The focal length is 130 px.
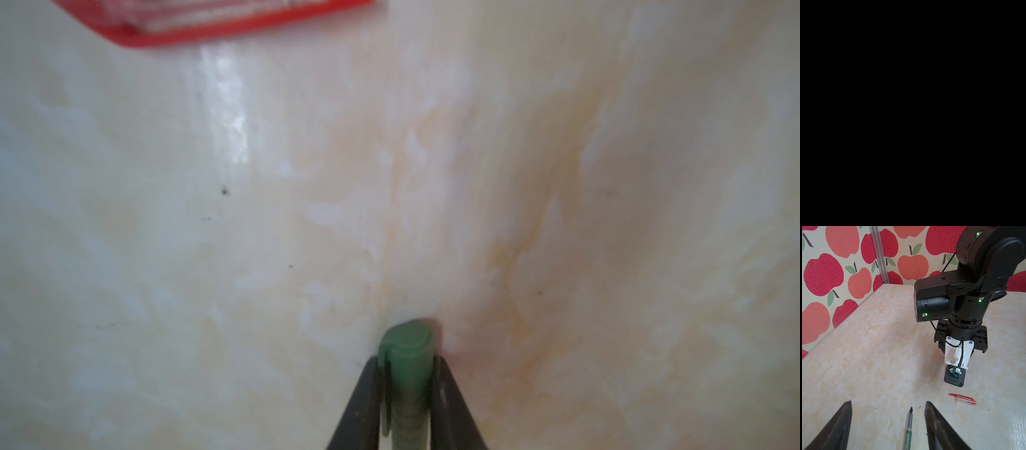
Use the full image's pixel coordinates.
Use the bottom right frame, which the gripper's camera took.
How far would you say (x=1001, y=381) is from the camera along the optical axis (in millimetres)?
344

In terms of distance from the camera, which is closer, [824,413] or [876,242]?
[824,413]

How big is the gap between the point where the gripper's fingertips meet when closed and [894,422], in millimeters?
232

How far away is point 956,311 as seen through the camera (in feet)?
0.823

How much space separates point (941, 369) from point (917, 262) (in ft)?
1.865

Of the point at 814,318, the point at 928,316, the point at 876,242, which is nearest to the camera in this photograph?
the point at 928,316

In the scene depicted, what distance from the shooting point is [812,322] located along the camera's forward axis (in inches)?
17.88

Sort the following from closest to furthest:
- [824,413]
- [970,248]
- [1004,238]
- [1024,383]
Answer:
[1004,238], [970,248], [824,413], [1024,383]

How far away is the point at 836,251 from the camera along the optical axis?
49.3 cm

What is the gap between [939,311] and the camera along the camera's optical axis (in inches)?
8.85

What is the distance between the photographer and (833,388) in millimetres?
335

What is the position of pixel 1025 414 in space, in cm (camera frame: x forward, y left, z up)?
(29.9, -21.0, -14.0)

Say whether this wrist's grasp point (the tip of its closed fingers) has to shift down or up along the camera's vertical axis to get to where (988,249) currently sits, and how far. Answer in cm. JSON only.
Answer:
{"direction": "up", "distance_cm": 15.0}

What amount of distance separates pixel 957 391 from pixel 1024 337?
0.848ft

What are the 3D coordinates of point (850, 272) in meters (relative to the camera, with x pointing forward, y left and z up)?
(0.578, 0.323, 0.313)

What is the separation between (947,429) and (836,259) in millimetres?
680

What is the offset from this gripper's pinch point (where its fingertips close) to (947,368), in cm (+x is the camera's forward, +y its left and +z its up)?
(17.8, -8.4, -0.8)

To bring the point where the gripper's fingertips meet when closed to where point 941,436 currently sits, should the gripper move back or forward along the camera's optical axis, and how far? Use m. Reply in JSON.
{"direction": "back", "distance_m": 0.021}

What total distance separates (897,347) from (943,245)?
0.499 meters

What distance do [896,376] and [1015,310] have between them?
1.487 ft

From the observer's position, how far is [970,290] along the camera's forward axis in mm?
206

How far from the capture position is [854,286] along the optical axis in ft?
2.038

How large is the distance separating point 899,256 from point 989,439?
782 mm

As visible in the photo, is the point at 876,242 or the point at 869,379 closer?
the point at 869,379

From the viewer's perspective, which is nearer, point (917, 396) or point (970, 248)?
point (970, 248)

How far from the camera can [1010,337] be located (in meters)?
0.429

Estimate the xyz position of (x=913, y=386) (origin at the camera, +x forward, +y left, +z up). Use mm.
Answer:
(337, 6, -118)
